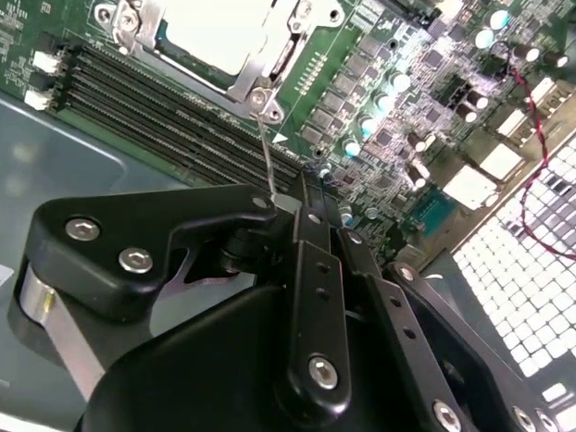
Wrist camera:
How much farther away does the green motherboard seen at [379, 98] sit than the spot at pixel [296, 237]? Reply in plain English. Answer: The depth of the green motherboard seen at [379, 98] exceeds that of the spot at pixel [296, 237] by 8 centimetres.
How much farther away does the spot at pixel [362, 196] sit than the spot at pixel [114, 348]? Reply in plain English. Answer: The depth of the spot at pixel [362, 196] exceeds that of the spot at pixel [114, 348] by 16 centimetres.
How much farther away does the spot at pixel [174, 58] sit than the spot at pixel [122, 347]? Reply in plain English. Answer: The depth of the spot at pixel [174, 58] exceeds that of the spot at pixel [122, 347] by 11 centimetres.
